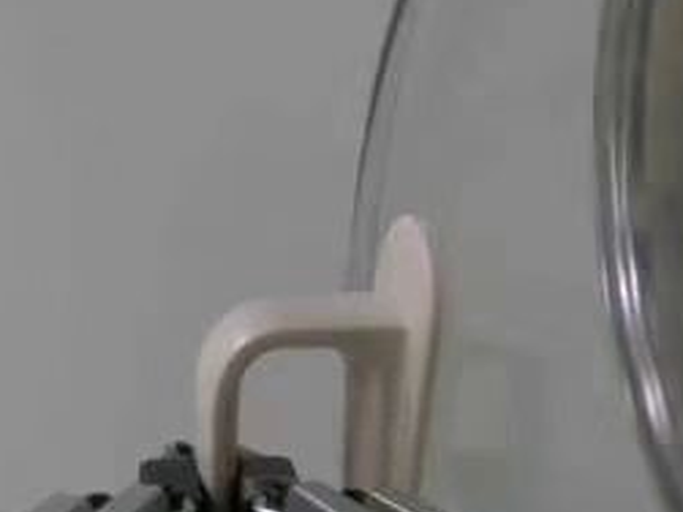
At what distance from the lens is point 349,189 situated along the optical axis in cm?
53.0

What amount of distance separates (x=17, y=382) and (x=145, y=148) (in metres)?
0.168

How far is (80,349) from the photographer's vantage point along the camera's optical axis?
21.05 inches

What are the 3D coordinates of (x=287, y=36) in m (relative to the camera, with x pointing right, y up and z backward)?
(-0.033, 0.125, -0.514)

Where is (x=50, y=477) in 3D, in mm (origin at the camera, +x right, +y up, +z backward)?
(-185, -142, -546)

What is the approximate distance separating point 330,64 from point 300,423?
21.5 centimetres

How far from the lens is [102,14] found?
50.6 centimetres

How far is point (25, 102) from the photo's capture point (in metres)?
0.511

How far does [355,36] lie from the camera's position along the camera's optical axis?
517 millimetres

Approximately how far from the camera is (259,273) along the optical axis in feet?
1.753

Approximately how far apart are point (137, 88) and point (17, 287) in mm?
142

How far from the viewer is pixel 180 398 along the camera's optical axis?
1.778ft

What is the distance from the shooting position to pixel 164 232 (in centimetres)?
52.7

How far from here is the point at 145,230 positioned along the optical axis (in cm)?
52.6

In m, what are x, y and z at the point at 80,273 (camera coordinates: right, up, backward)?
(-0.159, -0.011, -0.528)
